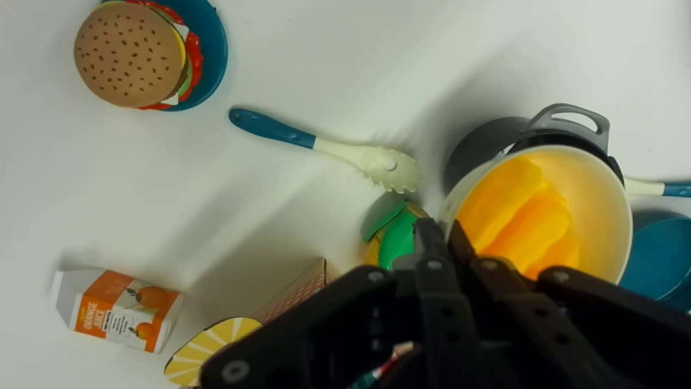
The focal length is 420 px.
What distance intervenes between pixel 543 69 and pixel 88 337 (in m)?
0.49

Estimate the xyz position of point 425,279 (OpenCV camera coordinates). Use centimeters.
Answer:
(2.3, 2.4, 12.0)

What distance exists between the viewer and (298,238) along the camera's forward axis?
398mm

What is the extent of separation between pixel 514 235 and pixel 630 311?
7.7cm

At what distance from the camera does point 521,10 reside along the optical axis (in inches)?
13.25

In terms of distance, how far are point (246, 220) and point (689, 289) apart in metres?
0.44

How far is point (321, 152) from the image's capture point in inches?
14.58

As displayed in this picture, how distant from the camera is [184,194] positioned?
1.242ft

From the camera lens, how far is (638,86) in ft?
1.19

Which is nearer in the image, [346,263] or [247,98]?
[247,98]

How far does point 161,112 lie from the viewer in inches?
13.90

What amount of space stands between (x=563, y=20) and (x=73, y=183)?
432 mm

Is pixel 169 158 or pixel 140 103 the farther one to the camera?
pixel 169 158

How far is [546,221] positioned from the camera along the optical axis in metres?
0.18

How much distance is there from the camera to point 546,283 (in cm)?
11.8

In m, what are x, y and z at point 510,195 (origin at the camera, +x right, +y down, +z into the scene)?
(0.070, 0.001, 0.178)

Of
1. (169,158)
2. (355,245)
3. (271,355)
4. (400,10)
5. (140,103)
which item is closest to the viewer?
(271,355)

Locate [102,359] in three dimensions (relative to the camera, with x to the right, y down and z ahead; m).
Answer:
(-0.244, 0.166, 0.435)

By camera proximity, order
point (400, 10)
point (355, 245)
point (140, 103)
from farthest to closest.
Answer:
point (355, 245), point (400, 10), point (140, 103)

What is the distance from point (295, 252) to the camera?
15.86 inches

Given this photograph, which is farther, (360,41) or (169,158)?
(169,158)

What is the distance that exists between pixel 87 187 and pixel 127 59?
0.492ft

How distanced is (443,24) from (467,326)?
0.30 m
